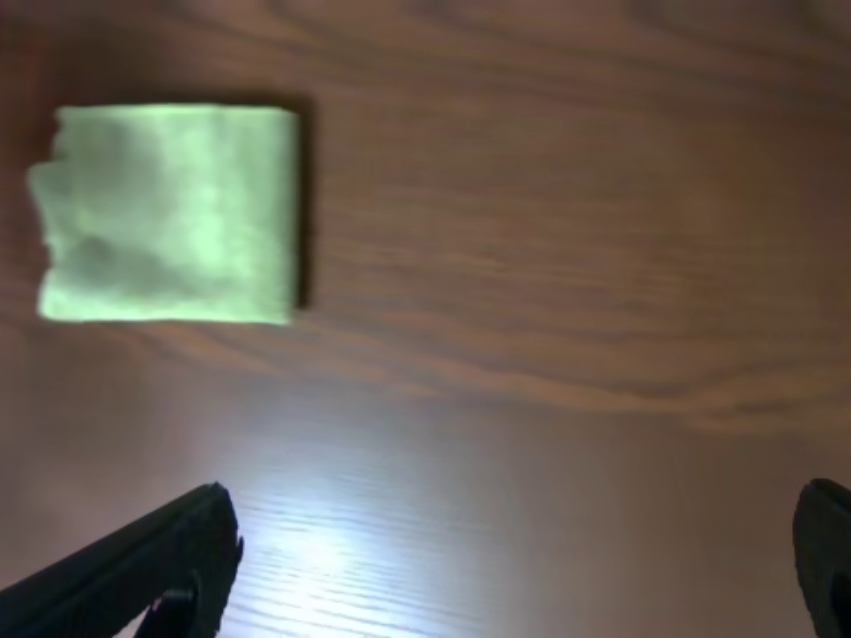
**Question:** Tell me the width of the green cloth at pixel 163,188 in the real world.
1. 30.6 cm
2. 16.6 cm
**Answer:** 2

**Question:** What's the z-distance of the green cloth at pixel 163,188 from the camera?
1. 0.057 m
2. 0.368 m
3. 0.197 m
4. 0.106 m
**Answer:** 2

